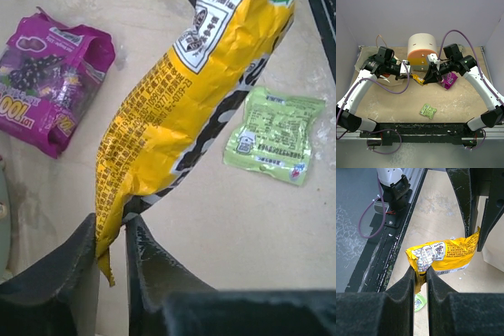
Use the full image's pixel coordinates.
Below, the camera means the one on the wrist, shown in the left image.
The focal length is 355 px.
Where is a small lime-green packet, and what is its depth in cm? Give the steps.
Location: (273, 133)
Endpoints: (262, 172), (285, 95)
Apparent span = sqrt((285 - 262)**2 + (172 - 95)**2) = 80 px
True span ~ 9.6 cm
Depth = focal length * true span / apparent span = 355 * 9.6 / 80 = 42.6 cm
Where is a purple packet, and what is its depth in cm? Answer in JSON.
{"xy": [43, 81], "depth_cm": 42.9}
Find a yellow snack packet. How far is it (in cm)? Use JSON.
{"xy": [183, 95], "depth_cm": 9.5}
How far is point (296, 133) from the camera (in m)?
0.390
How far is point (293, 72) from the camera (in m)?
0.419
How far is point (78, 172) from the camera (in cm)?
46.4
